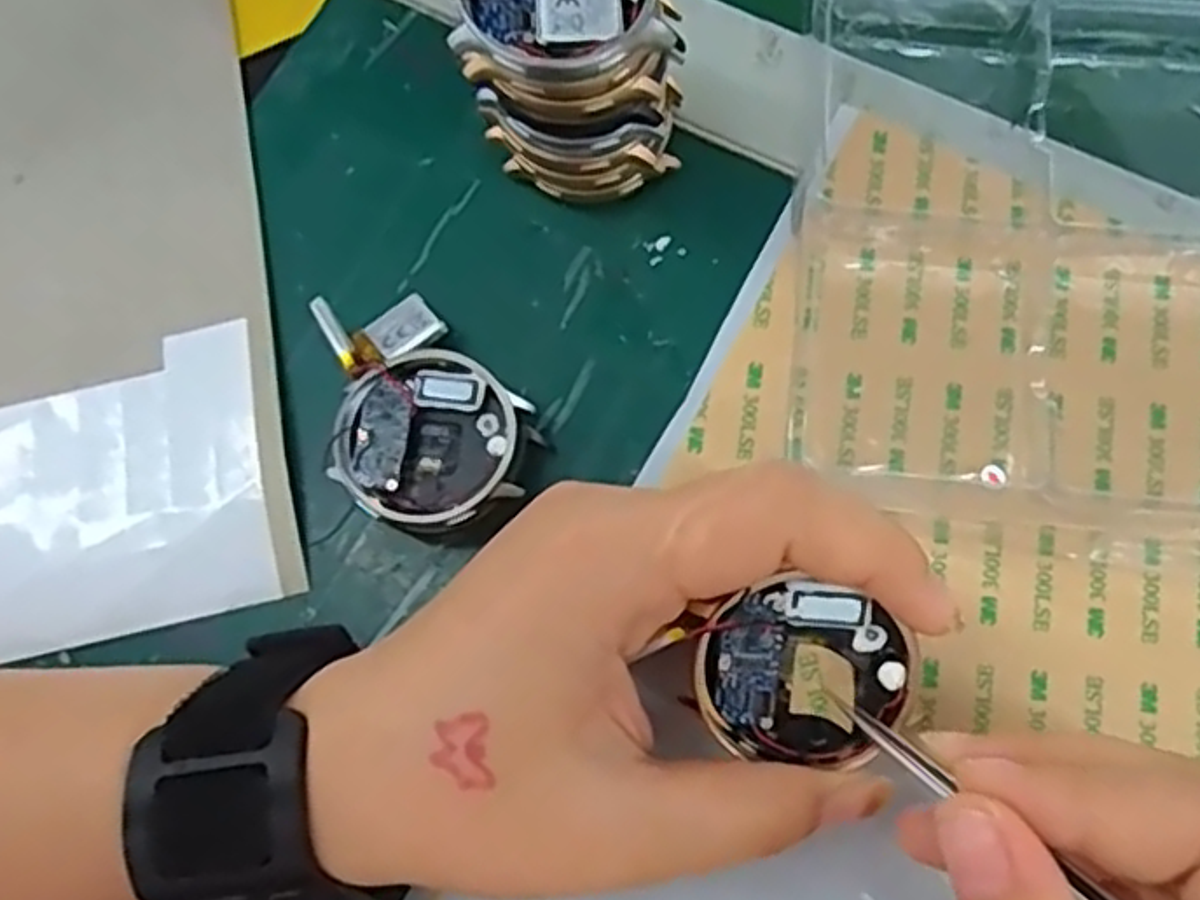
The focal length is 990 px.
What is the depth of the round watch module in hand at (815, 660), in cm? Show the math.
Endpoints: (692, 674), (911, 674)
Real span ≈ 4.4 cm
Apparent span = 911 - 692 = 219 px
Depth = focal length · real span / apparent span = 990 · 4.4 / 219 = 19.9 cm
